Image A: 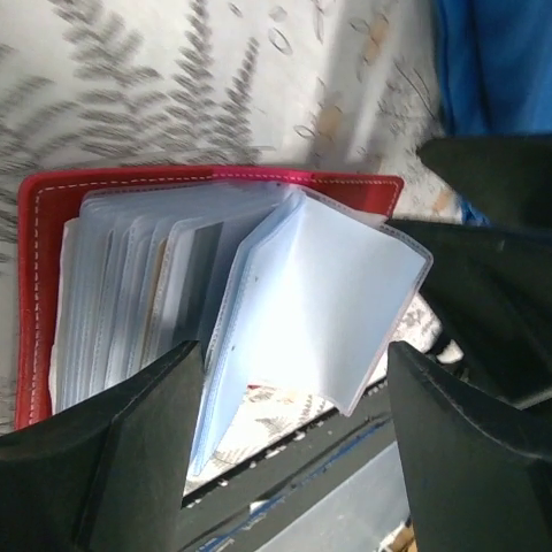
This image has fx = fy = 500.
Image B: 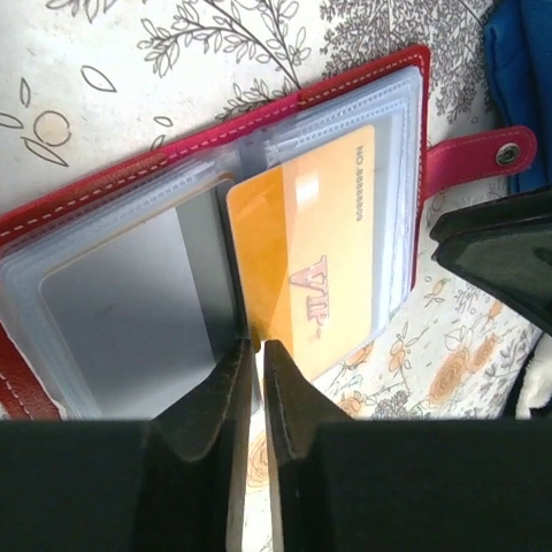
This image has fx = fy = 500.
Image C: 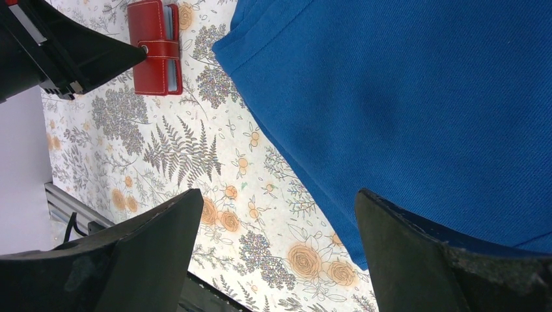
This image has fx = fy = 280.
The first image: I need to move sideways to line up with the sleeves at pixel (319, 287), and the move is 0.008 meters right.
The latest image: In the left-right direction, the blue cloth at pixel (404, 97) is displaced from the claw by 0.087 meters right.
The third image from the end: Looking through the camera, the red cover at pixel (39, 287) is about 0.133 meters away.
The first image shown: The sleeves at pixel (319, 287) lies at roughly 0.185 meters from the camera.
